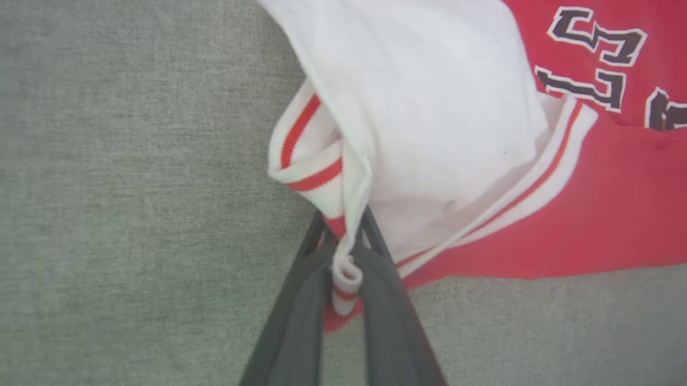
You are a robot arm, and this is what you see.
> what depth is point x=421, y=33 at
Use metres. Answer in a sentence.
Its depth is about 0.096 m.
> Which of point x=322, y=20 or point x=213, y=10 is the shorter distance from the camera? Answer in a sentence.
That would be point x=322, y=20.
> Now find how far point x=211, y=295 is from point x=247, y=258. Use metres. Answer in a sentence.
They're about 0.020 m apart.
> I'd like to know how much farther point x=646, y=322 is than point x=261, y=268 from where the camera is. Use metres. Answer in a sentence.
Point x=646, y=322 is 0.057 m farther back.
